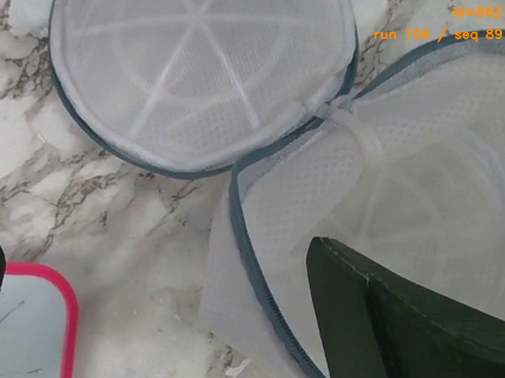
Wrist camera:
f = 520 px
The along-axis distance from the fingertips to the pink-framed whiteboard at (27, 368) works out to 0.7 cm.
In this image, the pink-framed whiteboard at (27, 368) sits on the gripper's left.
